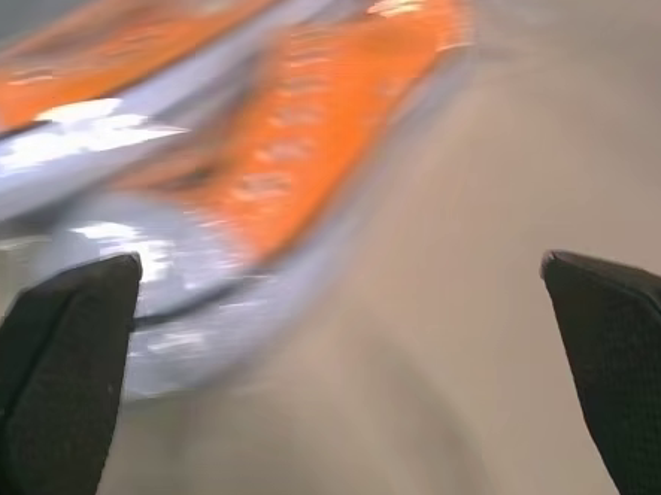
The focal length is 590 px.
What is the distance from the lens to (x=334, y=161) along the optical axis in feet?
0.684

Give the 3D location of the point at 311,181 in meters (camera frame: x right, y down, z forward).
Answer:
(-0.007, -0.022, 0.199)

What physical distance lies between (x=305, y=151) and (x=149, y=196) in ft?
0.183

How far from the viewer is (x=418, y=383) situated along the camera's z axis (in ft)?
0.620

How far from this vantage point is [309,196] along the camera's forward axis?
7.74 inches

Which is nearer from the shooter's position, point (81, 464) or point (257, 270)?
point (81, 464)

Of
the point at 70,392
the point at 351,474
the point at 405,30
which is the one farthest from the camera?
the point at 405,30

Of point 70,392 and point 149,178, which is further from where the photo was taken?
point 149,178

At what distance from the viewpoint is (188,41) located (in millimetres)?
213

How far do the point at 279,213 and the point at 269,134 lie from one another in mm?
32

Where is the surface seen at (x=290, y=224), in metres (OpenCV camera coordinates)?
(-0.013, -0.007, 0.189)

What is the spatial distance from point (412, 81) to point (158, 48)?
10.6 cm

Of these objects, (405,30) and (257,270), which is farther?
(405,30)

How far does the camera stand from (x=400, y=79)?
246 millimetres

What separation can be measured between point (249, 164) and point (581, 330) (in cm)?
12.6

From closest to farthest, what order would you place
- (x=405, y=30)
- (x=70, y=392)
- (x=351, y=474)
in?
1. (x=70, y=392)
2. (x=351, y=474)
3. (x=405, y=30)

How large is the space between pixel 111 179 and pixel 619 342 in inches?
5.98

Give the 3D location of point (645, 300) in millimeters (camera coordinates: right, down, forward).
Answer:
(40, 7, 77)

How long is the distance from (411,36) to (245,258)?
143 millimetres

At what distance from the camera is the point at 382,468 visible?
16.9cm

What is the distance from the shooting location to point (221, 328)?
16.6 cm

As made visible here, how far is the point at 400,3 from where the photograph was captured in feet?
0.887

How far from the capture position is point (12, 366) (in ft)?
0.204
